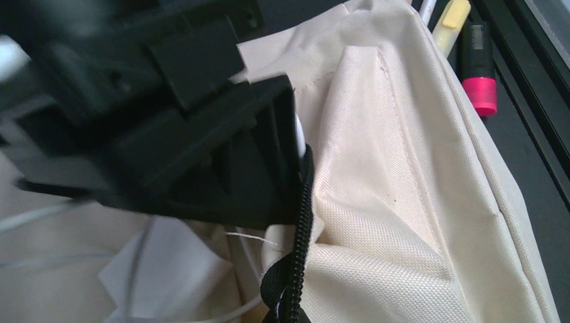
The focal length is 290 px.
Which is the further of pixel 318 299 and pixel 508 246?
pixel 508 246

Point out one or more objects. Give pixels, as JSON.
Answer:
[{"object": "black zipper", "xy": [296, 256]}]

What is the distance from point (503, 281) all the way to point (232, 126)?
160 millimetres

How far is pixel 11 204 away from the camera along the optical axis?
0.728 feet

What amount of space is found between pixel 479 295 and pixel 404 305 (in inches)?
3.48

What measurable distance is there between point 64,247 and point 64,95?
20.8cm

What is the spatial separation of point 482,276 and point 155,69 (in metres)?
0.181

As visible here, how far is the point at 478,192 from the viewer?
156mm

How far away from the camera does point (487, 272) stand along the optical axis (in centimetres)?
15.4

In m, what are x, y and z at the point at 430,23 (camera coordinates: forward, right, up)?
(0.306, 0.151, 0.148)

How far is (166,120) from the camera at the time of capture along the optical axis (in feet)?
0.223

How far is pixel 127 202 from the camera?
0.065m

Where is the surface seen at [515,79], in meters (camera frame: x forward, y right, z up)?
(0.272, 0.214, 0.080)

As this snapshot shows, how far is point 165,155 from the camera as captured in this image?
0.068 metres

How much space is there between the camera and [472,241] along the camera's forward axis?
0.518 feet

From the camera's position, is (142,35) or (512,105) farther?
(512,105)

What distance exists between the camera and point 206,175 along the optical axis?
0.087 meters

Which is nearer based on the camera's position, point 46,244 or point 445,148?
point 445,148
